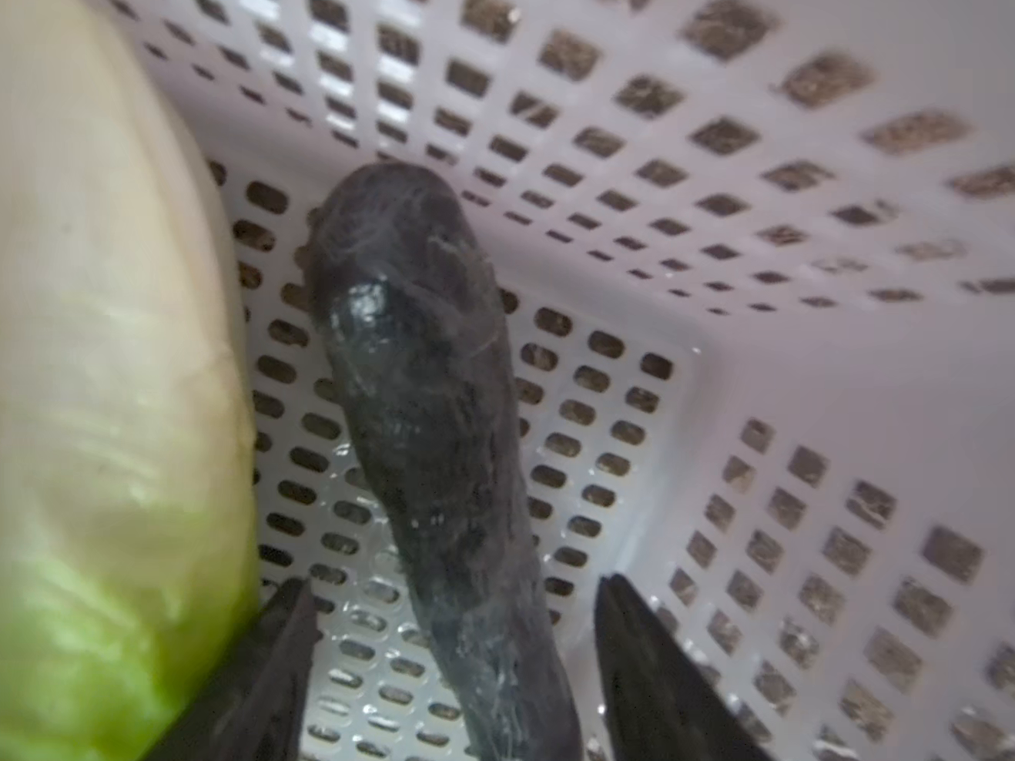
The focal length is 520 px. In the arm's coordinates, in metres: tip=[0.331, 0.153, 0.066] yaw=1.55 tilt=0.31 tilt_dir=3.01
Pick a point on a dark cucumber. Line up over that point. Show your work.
Dark cucumber: pixel (428, 408)
Where the gripper would land: (443, 564)
Gap right in the picture ≈ -0.003 m
Gap up in the picture ≈ 0.033 m
Picture right, in the arm's axes = (cos(yaw), sin(yaw)) = (cos(1.55), sin(1.55)) = (0.021, 1.000)
Picture up, in the arm's axes = (-sin(yaw), cos(yaw)) = (-1.000, 0.021)
Move = gap right × picture right + gap up × picture up = -0.003 × (0.021, 1.000) + 0.033 × (-1.000, 0.021) = (-0.033, -0.002) m
New position = tip + move = (0.331, 0.153) + (-0.033, -0.002) = (0.298, 0.151) m
Length of the move = √((-0.033)² + (-0.002)²) = 0.033 m
Lined up before moving (within 0.02 m)? 0.033 ≥ 0.02, so no
